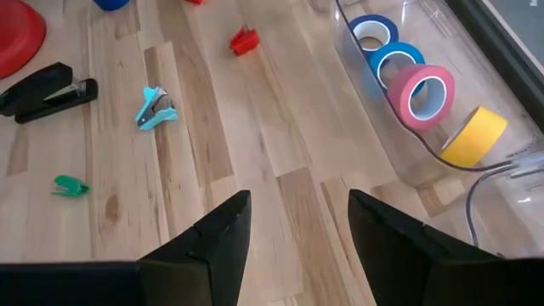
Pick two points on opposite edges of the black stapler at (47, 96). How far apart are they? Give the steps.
Actual size ≈ 6.1 cm
Opposite edges: (39, 70), (53, 112)
Size in pixels = √((53 − 39)² + (112 − 70)²) = 44 px
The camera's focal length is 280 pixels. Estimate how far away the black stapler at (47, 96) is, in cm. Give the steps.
Distance from the camera = focal length × actual size ÷ size in pixels = 280 × 6.1 ÷ 44 = 38.8 cm
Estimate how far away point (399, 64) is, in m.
0.284
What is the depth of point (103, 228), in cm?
32.3
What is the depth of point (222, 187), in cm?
31.6
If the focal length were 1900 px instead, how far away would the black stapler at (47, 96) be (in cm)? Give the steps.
Distance from the camera = focal length × actual size ÷ size in pixels = 1900 × 6.1 ÷ 44 = 263.4 cm
